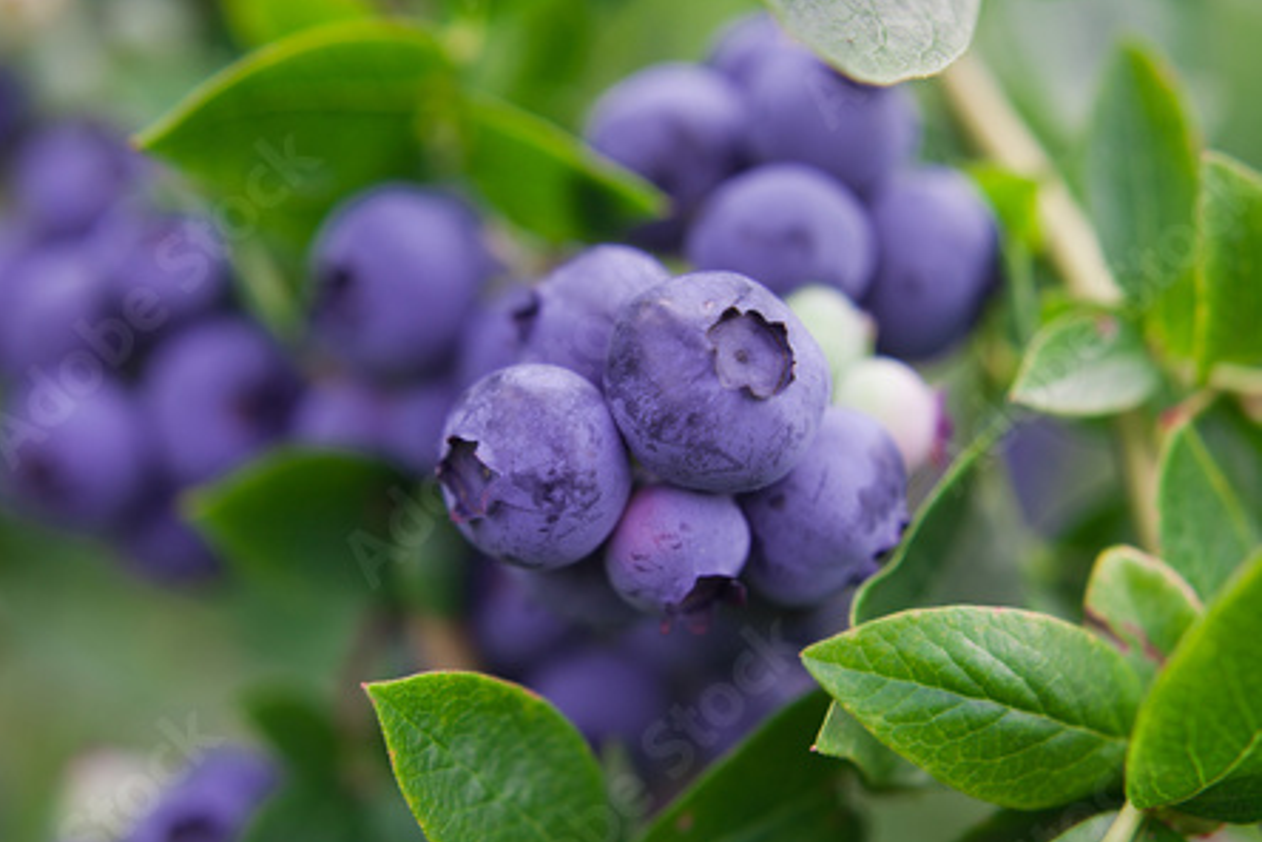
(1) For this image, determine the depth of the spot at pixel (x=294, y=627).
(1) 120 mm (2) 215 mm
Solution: (2) 215 mm
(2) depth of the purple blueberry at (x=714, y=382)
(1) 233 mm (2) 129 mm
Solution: (2) 129 mm
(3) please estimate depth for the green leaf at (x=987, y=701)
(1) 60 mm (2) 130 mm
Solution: (2) 130 mm
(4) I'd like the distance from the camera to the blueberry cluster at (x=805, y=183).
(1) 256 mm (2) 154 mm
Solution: (2) 154 mm
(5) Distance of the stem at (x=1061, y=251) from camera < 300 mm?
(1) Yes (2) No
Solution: (1) Yes
